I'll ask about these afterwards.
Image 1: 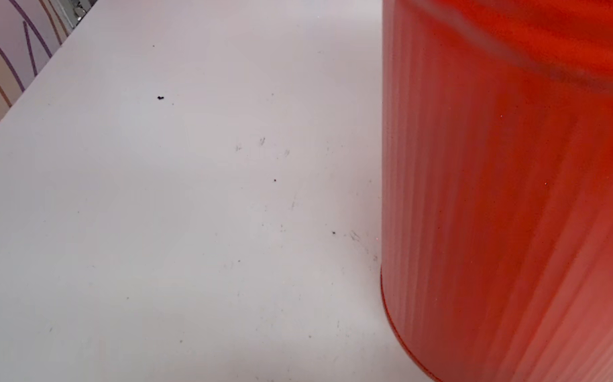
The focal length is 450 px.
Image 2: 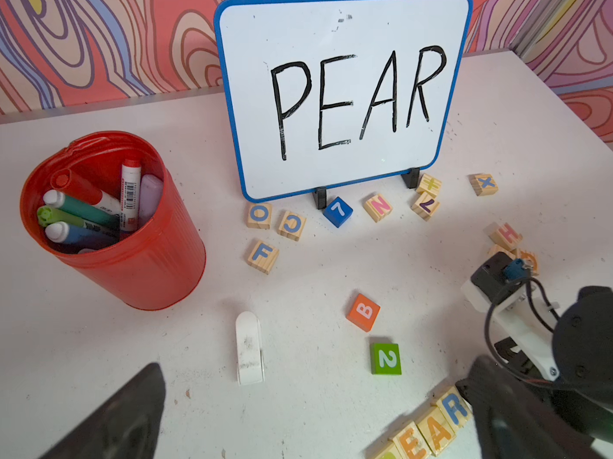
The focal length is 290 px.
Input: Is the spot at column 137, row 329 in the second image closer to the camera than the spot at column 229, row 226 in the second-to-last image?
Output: Nope.
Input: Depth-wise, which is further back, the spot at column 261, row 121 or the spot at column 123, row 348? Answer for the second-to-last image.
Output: The spot at column 261, row 121.
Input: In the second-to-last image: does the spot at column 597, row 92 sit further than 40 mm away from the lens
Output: Yep.
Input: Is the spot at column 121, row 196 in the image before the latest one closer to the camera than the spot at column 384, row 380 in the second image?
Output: Yep.
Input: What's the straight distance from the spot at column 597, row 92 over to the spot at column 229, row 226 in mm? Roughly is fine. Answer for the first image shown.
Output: Around 187 mm.
